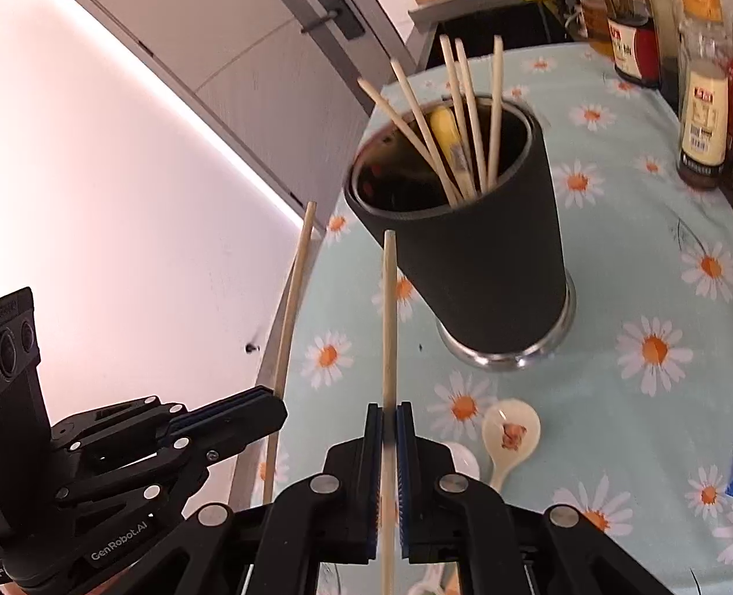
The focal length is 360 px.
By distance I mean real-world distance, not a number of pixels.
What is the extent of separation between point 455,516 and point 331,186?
1703mm

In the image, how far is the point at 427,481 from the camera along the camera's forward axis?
0.077 metres

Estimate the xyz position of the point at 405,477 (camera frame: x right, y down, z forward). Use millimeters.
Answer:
(9, 43, 77)

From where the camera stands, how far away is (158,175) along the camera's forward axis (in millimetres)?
1237

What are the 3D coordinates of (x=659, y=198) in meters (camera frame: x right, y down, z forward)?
(0.270, -0.100, 0.241)

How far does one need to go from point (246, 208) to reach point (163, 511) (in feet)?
5.603

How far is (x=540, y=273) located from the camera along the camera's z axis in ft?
0.606

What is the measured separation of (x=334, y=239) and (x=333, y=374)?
18.0 centimetres

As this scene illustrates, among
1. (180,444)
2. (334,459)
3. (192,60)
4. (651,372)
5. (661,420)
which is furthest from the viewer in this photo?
(192,60)

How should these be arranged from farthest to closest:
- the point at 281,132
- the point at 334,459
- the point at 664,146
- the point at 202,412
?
the point at 281,132, the point at 664,146, the point at 202,412, the point at 334,459

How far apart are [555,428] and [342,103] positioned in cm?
133.4

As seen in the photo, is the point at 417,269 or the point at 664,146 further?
the point at 664,146

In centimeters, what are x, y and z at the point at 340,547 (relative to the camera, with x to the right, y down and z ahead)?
(-0.6, 5.1, 6.0)

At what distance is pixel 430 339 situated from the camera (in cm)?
30.1

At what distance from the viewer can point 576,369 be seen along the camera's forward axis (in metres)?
0.222

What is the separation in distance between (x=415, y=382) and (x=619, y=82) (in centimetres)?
48.5

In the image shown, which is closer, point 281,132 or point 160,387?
point 160,387

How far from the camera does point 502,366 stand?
253mm

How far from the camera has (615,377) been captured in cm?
20.3

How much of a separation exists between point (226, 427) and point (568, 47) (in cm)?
70.4

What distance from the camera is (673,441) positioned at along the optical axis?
0.157m

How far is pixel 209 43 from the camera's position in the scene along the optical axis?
1000 mm

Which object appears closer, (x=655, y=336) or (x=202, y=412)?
(x=202, y=412)
